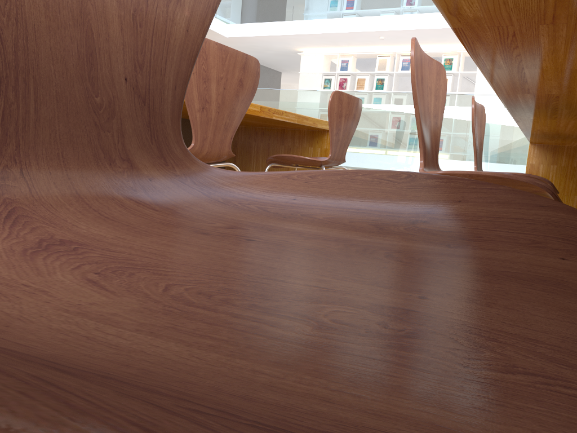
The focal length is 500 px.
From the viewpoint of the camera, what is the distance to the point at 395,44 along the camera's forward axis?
27.2 feet

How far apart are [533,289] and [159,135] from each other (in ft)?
0.81

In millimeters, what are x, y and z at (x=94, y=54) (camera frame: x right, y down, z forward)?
(-112, -94, 290)

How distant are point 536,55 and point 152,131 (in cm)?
52

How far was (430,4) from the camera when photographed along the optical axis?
23.8ft

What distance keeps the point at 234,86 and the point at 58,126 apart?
1.23 metres

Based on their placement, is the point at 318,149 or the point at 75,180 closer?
the point at 75,180

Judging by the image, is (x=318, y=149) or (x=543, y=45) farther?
(x=318, y=149)

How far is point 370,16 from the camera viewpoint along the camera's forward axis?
7.57m

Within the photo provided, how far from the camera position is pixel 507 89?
92 centimetres

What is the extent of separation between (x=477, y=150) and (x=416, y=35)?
6169 mm

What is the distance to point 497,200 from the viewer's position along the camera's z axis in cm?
33

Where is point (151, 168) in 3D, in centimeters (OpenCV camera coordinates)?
(-9, -3, 32)

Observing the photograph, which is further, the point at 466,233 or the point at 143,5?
the point at 143,5

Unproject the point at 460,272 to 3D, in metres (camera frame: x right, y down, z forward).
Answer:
(0.07, 0.02, 0.20)

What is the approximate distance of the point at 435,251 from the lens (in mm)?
246

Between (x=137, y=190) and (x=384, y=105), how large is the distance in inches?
107

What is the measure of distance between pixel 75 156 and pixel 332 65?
11.0 meters

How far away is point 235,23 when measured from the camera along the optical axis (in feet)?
28.9

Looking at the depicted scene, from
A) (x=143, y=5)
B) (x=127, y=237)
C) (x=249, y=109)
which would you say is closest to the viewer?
(x=127, y=237)

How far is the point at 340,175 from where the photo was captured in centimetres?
40

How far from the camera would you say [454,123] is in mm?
2737

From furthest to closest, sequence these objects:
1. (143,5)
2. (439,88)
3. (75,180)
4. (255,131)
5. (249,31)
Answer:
(249,31) > (255,131) > (439,88) > (143,5) > (75,180)
